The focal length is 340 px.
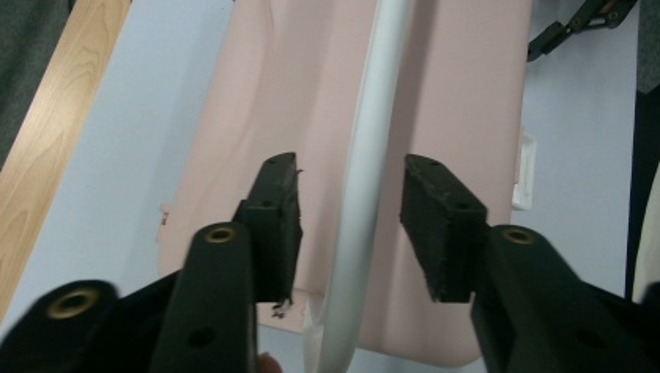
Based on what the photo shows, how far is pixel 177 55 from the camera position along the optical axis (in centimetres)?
34.1

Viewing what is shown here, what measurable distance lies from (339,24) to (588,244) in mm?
278

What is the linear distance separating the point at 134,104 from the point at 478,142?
31.9 centimetres

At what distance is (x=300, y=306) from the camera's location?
14.1 centimetres

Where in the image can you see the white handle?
(372, 164)

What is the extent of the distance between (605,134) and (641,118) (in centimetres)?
17.3

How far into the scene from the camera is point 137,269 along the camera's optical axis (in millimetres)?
297

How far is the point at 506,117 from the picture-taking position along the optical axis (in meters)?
0.150

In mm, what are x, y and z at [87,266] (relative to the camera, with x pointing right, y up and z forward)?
(-215, -71, 300)

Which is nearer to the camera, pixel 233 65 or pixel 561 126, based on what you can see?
pixel 233 65

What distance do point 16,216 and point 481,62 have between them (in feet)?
1.395

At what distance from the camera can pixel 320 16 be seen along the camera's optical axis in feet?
0.568

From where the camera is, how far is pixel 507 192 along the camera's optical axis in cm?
14.5

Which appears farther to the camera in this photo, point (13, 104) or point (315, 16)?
point (13, 104)

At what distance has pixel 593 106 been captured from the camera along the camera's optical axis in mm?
315

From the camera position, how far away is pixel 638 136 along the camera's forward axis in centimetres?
41.1

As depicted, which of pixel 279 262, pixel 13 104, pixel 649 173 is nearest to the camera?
pixel 279 262

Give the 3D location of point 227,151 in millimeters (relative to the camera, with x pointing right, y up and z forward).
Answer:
(-47, 16, 158)
